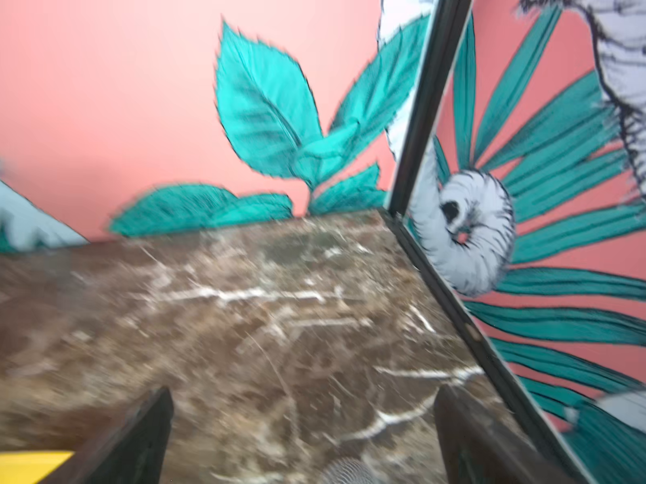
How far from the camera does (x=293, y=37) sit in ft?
1.212

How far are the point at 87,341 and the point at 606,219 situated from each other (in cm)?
54.9

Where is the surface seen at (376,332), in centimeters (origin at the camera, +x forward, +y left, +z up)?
(34.2, -6.4, -10.5)

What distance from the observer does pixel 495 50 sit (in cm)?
36.4

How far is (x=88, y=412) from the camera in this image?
0.790 feet

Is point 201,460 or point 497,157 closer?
point 201,460

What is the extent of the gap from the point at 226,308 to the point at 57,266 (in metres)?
0.268

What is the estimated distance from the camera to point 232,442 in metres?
0.240

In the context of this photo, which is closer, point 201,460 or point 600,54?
point 201,460

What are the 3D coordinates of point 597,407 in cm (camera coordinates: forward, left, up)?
(29.4, -27.2, -15.4)

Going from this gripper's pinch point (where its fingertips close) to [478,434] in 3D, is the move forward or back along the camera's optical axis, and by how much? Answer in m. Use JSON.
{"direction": "back", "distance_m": 0.019}

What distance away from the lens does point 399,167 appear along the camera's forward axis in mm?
519

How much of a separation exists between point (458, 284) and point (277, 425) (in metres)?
0.352

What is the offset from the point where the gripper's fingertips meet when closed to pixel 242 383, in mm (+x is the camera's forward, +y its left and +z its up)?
(184, 78, -87)

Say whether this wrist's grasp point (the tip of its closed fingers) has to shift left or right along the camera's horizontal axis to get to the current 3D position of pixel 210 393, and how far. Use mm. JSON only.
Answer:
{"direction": "left", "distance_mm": 108}

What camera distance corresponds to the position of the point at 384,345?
33.0 centimetres

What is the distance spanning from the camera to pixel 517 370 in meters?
0.370

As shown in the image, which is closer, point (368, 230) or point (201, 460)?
point (201, 460)

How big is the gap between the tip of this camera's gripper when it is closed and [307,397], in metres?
0.206

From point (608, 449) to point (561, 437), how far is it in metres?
0.035

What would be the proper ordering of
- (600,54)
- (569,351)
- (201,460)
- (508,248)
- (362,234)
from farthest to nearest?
(362,234), (508,248), (569,351), (600,54), (201,460)

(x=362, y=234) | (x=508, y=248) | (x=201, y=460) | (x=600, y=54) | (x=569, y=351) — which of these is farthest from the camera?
(x=362, y=234)

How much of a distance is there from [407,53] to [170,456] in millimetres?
550

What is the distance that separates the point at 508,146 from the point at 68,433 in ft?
1.844

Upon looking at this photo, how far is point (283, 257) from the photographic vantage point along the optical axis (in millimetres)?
419

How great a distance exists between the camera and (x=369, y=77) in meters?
0.427

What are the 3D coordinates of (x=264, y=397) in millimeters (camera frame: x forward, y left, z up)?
(270, 61, -149)
